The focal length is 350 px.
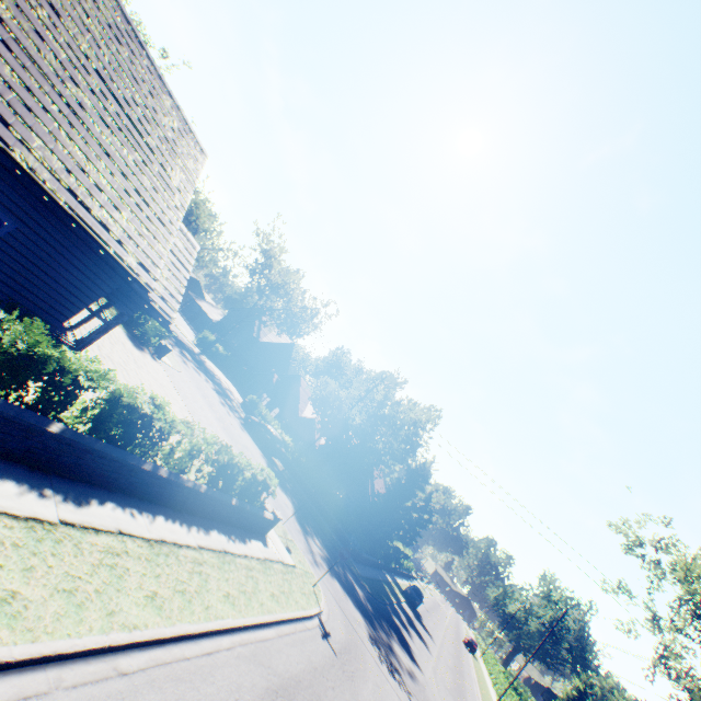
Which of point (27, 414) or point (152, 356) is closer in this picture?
point (27, 414)

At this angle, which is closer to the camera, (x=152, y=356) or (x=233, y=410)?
(x=152, y=356)

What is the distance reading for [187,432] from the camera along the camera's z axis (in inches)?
392

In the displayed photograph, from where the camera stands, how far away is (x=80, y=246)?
25.3 feet

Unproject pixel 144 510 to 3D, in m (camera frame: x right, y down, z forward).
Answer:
(-4.88, 3.79, 8.29)

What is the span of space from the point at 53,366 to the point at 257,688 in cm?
760

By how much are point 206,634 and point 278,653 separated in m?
2.82

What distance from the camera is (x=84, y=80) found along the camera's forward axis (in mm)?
7961

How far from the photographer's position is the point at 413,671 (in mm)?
18203

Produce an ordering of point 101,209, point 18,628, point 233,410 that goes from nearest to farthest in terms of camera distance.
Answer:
point 18,628 → point 101,209 → point 233,410

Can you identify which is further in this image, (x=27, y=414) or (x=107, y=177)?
(x=107, y=177)

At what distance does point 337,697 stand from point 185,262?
1345 cm

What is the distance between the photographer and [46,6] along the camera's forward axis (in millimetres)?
7297

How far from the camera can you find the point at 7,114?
6176 millimetres

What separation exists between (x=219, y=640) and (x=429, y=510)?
40.1 metres

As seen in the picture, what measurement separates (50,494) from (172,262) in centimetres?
671

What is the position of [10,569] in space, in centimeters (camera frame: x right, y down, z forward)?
(-456, 293, 470)

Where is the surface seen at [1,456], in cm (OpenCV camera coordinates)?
(-591, 179, 594)

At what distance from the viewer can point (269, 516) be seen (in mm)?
13859

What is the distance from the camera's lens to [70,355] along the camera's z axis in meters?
6.72

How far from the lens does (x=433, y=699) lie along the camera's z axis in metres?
17.6

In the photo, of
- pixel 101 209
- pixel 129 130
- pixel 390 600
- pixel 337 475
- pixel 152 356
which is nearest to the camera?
pixel 101 209

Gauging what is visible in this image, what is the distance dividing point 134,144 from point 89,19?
2689 millimetres
